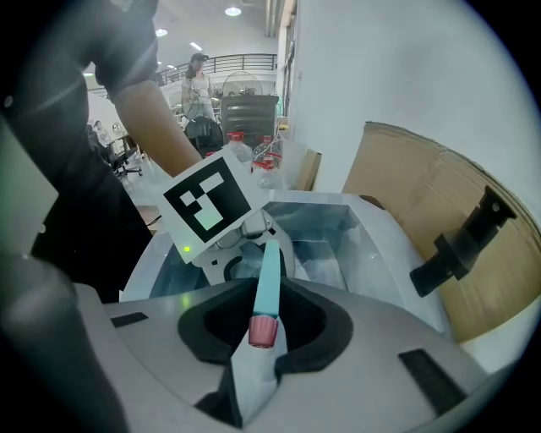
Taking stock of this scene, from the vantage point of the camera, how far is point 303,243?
347 mm

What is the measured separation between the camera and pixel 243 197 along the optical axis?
0.358ft

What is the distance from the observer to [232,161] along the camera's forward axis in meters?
0.096

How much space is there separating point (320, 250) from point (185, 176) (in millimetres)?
347

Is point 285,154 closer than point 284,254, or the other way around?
point 284,254

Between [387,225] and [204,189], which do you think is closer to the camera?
[204,189]

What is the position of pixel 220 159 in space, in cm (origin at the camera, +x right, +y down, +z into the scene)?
(-3.7, -4.2, 9.1)

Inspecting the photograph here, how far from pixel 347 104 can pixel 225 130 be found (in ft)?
3.267

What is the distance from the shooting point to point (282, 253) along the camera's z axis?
6.73 inches

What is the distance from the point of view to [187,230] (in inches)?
3.66

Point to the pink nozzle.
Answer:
(261, 331)

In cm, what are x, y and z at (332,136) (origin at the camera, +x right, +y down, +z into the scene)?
(36.8, -44.2, 62.0)

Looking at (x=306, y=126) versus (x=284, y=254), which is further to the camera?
(x=306, y=126)

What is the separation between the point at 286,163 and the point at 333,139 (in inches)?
18.37

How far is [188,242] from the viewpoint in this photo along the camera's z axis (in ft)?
0.313

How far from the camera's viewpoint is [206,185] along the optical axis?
9.1 centimetres

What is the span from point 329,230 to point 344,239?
2.02 inches

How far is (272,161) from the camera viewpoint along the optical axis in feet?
2.565
